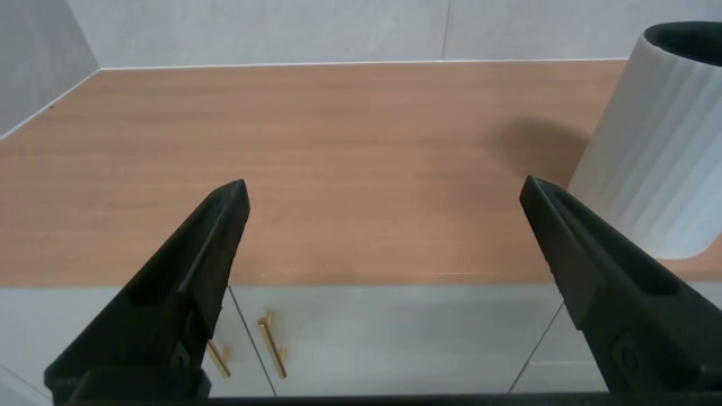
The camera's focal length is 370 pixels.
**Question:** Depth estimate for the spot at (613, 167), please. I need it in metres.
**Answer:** 0.360 m.

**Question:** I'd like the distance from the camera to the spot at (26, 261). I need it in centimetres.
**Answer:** 40.7 cm.

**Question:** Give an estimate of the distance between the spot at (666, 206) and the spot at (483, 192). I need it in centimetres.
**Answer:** 18.7 cm.

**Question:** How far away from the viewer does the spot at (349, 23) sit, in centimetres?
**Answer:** 75.6 cm.

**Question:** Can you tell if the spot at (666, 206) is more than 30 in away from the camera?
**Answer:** No.

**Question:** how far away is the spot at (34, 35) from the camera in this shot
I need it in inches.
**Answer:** 26.4 in.

